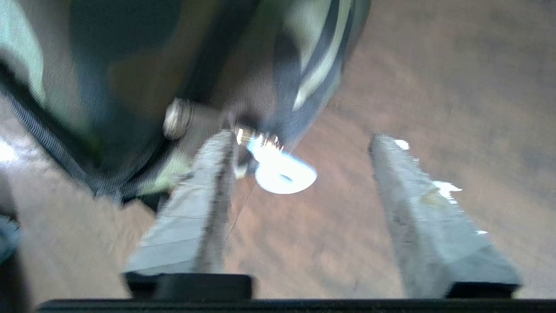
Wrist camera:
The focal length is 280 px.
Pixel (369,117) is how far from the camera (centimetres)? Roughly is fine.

Around 25 cm.

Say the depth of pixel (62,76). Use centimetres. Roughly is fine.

Roughly 16 cm.

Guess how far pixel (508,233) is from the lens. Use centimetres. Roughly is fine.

It's roughly 21 cm from the lens.

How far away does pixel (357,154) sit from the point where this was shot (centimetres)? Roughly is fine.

Estimated at 25 cm.

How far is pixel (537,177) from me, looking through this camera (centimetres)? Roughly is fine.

I'd say 20 cm.

